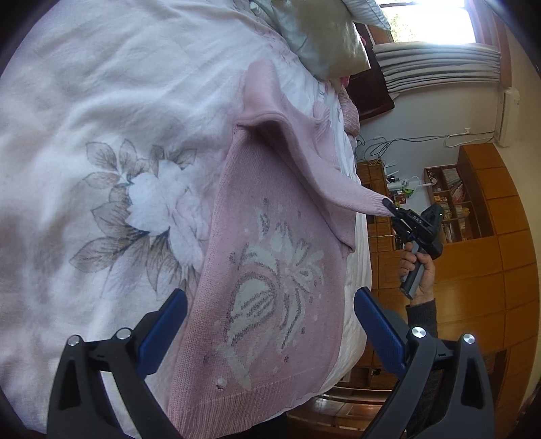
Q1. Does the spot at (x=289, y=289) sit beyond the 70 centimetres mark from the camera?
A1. no

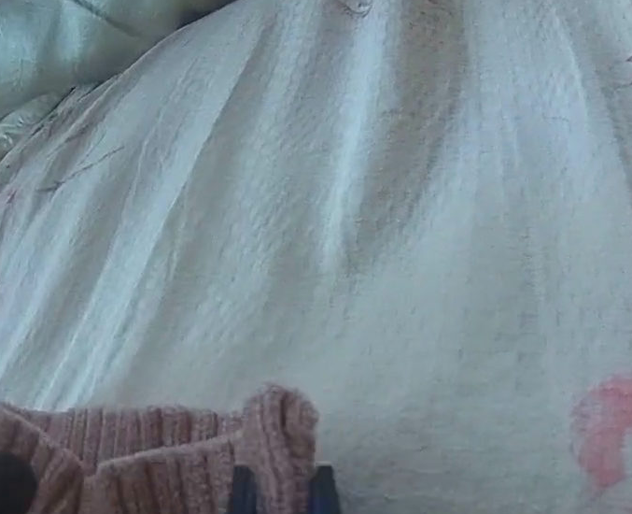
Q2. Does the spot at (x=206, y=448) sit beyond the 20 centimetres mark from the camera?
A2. no

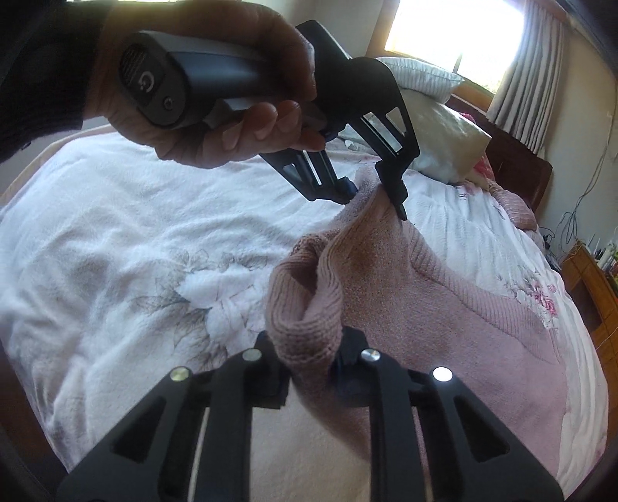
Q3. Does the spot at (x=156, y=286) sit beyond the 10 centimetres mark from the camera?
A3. yes

